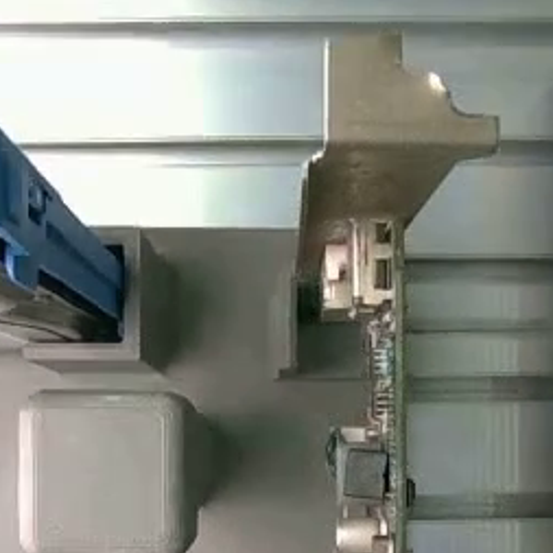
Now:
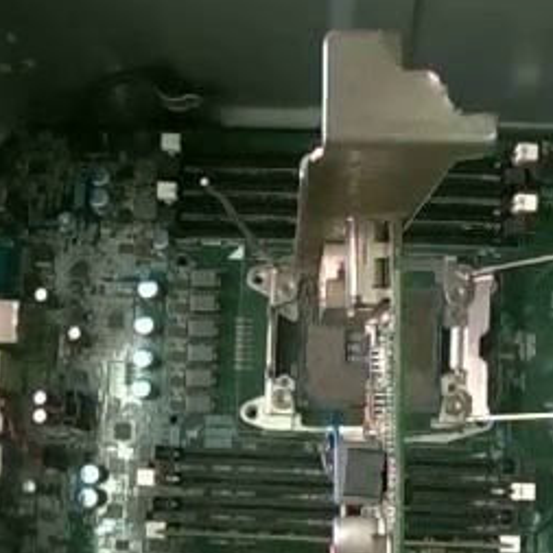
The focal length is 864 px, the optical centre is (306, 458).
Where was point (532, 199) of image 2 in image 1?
out of view
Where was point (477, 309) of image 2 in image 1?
out of view
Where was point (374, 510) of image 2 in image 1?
moved
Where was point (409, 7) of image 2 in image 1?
out of view
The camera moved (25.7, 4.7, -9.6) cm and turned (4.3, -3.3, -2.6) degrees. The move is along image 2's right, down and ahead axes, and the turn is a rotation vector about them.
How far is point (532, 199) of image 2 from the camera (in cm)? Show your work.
Match in image 1: out of view, so can't triangulate
Depth by eye: about 34.0 cm
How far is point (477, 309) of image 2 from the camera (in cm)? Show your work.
Match in image 1: out of view, so can't triangulate
Depth by eye: about 34.7 cm
